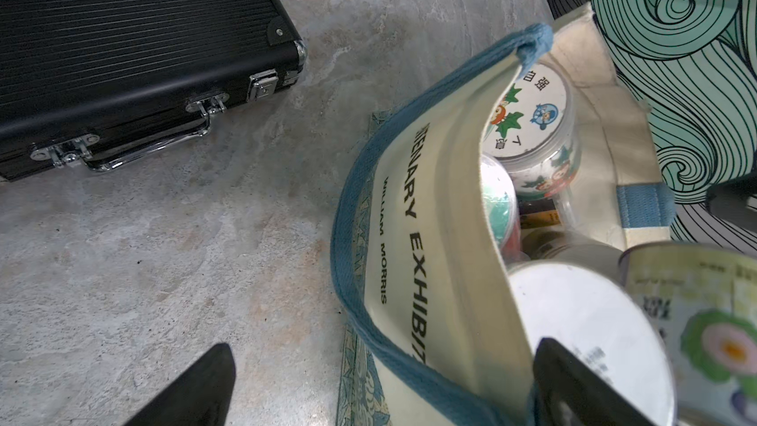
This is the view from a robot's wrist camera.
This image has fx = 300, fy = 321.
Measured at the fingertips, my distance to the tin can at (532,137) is 17.5 cm.
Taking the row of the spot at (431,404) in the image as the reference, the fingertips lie above it.
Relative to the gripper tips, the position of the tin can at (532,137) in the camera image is higher.
